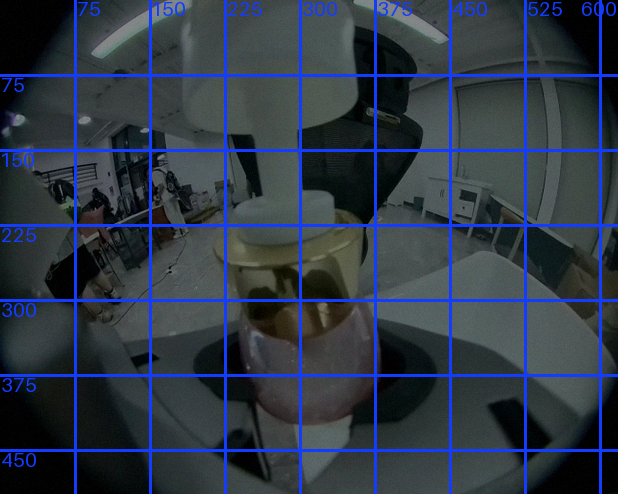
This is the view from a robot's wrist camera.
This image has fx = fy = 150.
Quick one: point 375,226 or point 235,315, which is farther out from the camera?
Point 375,226 sits farther back.

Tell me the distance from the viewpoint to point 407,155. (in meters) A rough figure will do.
Roughly 0.3m.

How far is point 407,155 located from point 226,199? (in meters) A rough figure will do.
It's about 5.0m.

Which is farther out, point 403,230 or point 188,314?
Point 403,230 is more distant.

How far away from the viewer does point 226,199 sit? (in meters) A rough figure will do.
The camera is 4.1m from point 226,199.

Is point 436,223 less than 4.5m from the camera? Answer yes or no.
yes

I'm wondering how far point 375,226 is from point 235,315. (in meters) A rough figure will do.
About 2.0m apart.

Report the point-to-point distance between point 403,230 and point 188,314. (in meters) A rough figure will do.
Around 2.5m, point to point.

